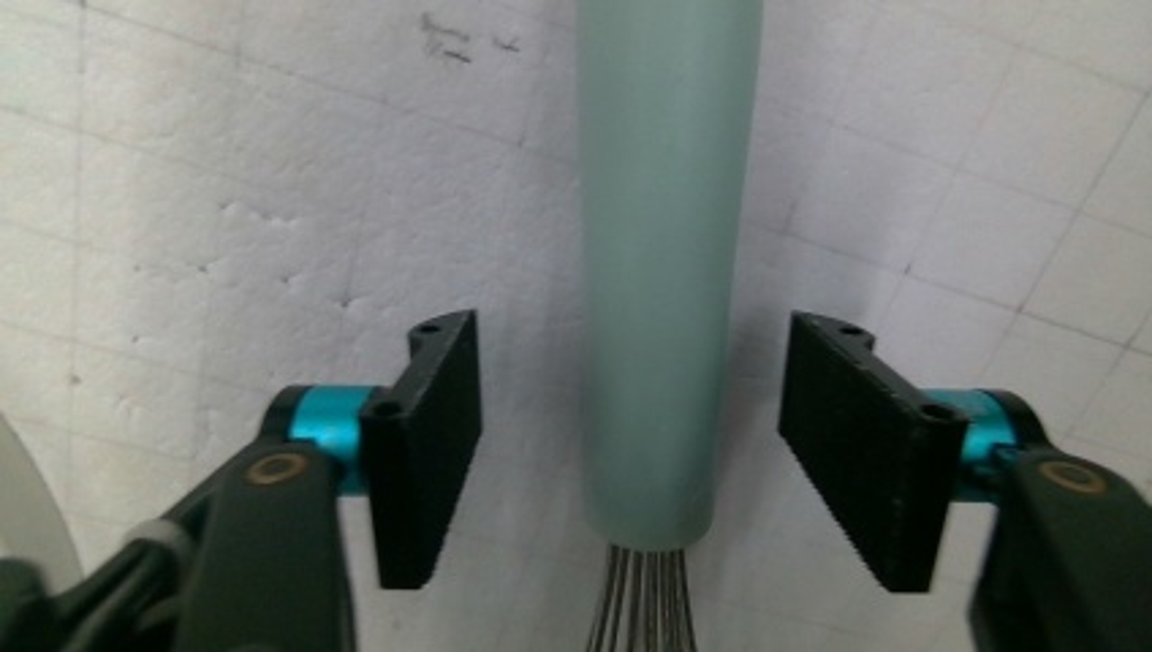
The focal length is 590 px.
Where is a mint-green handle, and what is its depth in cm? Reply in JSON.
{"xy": [669, 50], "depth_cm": 7.3}
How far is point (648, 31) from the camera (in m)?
0.072
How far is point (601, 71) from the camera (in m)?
0.077
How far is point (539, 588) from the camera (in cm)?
12.9
